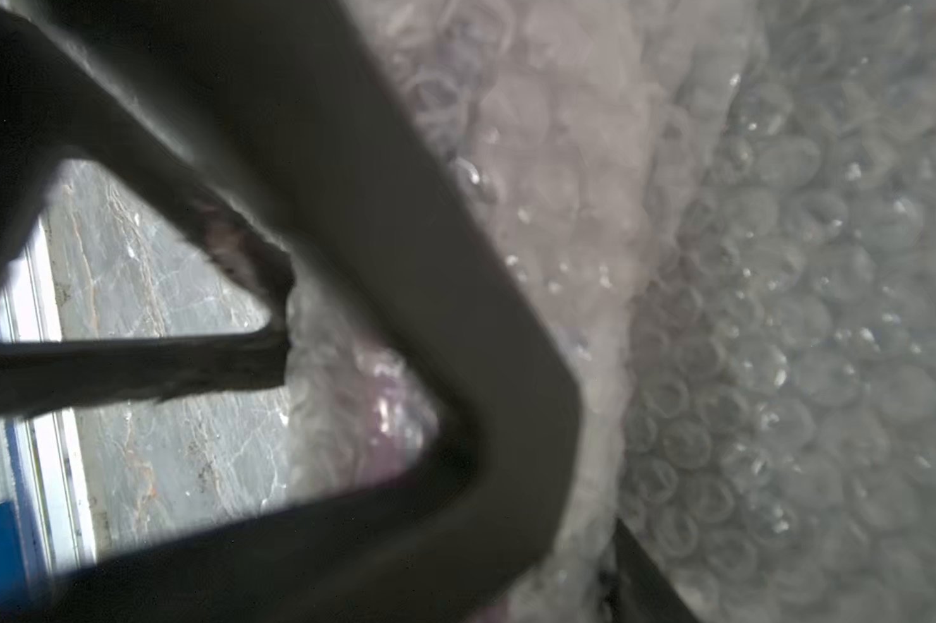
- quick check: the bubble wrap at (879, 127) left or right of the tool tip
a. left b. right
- b
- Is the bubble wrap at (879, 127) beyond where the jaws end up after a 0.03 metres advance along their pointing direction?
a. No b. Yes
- a
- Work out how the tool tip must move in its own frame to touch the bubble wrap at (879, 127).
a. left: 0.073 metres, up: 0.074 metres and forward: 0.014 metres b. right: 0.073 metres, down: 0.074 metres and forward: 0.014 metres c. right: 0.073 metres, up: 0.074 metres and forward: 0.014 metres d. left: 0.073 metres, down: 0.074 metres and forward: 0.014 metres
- c
